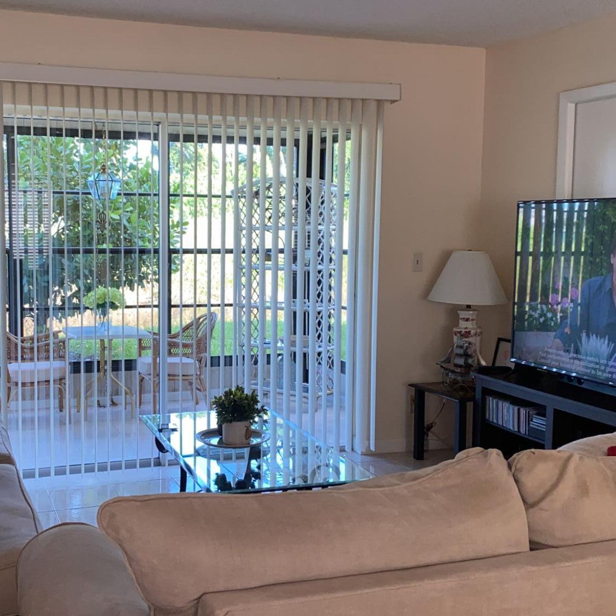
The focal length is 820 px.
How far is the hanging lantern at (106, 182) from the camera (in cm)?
433.2
